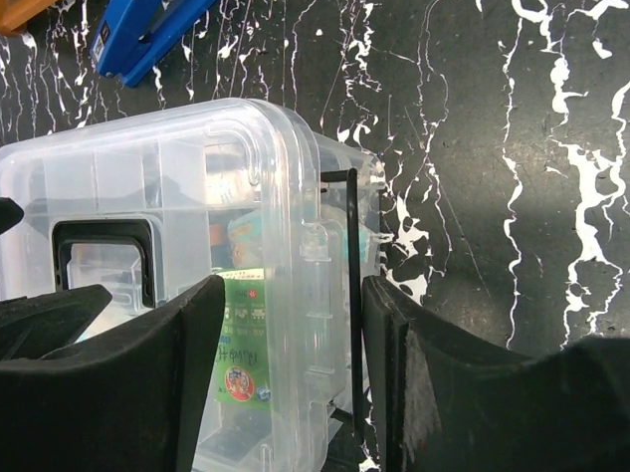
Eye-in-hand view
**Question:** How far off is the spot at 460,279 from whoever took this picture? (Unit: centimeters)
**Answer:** 23.9 centimeters

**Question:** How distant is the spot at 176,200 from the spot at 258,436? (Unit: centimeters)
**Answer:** 10.3 centimeters

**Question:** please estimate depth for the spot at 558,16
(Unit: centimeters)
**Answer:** 20.6 centimeters

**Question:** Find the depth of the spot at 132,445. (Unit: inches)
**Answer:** 2.8 inches

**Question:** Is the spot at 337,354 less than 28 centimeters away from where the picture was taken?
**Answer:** yes

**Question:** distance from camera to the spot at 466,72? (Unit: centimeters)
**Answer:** 22.8 centimeters

